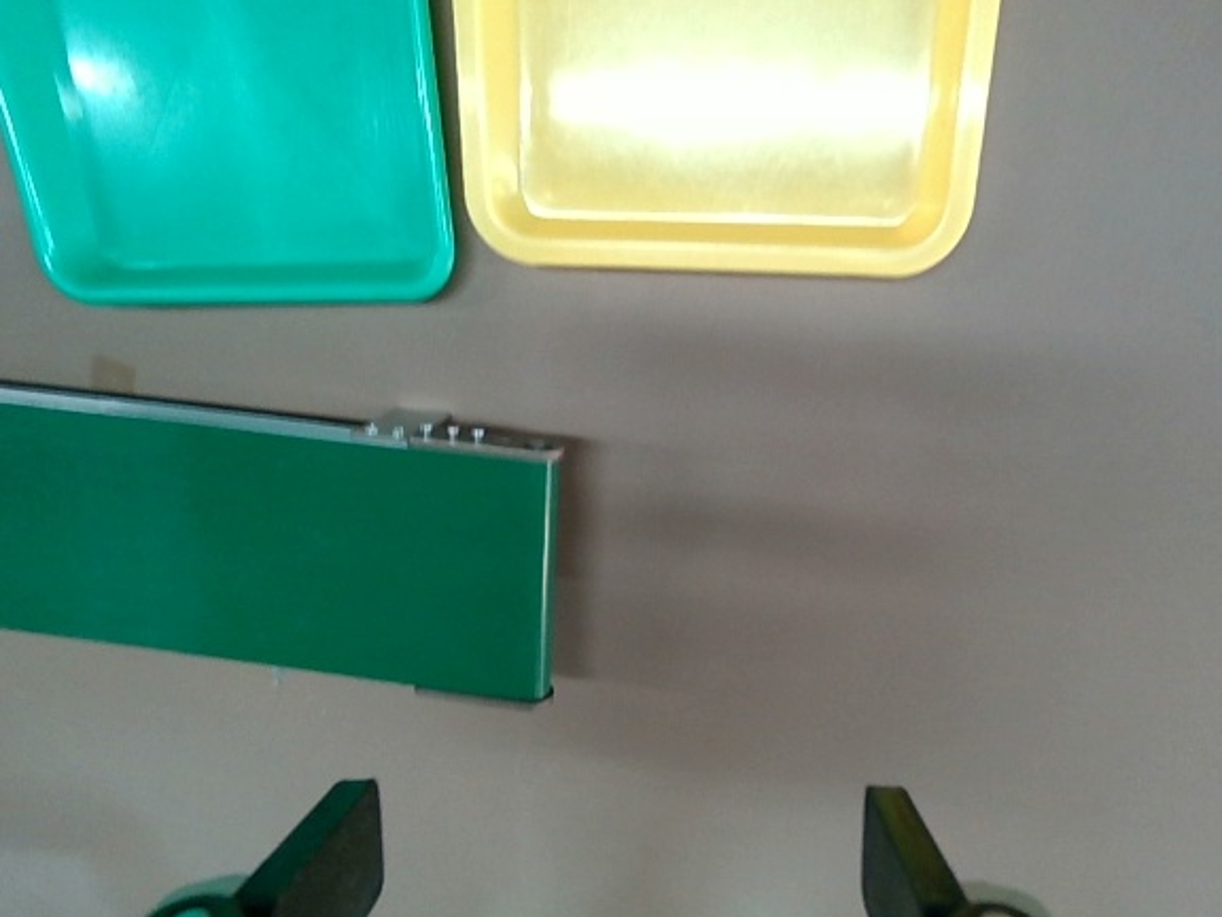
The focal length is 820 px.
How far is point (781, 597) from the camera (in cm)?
52.2
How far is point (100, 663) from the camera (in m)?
0.60
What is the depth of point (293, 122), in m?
0.46
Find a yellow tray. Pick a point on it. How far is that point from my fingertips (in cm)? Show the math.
Where the fingertips would meet: pixel (630, 805), depth ≈ 16.4 cm
Yellow tray: pixel (771, 132), depth ≈ 43.3 cm
Forward = object depth - fingertip depth = 43.3 - 16.4 = 26.9 cm
Right of the fingertips ≈ 5.7 cm
Down from the fingertips ≈ -25.8 cm
Total distance = sqrt(forward^2 + right^2 + down^2) = sqrt(26.9^2 + 5.7^2 + (-25.8)^2) = 37.7 cm
